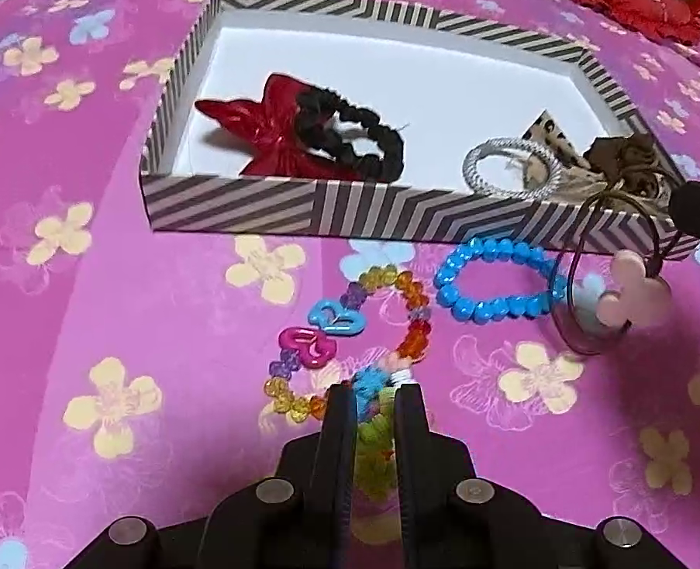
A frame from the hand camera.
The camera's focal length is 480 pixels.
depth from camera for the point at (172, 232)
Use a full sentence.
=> The picture puts the point at (172, 232) at a depth of 21.5 centimetres.
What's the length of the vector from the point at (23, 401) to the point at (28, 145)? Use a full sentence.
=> Measured in 3D, the distance from the point at (23, 401) to the point at (28, 145) is 16.8 centimetres.
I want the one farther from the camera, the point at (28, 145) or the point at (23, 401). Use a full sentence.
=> Of the two, the point at (28, 145) and the point at (23, 401), the farther is the point at (28, 145).
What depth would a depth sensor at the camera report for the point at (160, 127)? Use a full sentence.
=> Seen from the camera, the point at (160, 127) lies at a depth of 20.9 centimetres.
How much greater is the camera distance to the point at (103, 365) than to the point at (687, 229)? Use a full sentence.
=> Compared with the point at (687, 229), the point at (103, 365) is farther from the lens by 3.6 centimetres.
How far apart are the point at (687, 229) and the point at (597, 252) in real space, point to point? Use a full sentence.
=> Measured in 3D, the distance from the point at (687, 229) to the point at (597, 252) is 11.6 centimetres.
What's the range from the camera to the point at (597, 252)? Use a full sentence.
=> From the viewpoint of this photo, the point at (597, 252) is 25.0 centimetres away.
